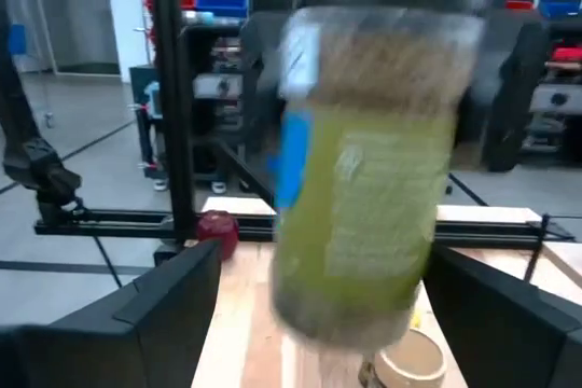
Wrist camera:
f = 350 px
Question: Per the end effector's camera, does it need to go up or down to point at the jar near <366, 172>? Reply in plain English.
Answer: Camera frame says up.

